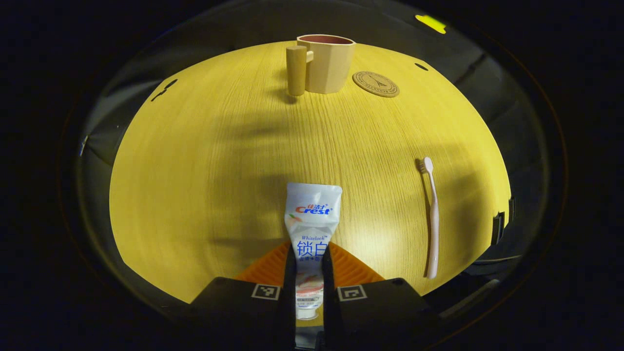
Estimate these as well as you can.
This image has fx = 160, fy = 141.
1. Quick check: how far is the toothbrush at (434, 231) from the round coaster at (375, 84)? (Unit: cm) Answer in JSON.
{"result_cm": 28.6}
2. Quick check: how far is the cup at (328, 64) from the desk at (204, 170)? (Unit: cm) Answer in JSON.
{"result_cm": 21.8}
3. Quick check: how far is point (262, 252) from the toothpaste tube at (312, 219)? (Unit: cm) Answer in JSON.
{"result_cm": 7.7}
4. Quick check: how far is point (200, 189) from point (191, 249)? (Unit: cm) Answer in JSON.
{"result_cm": 9.3}
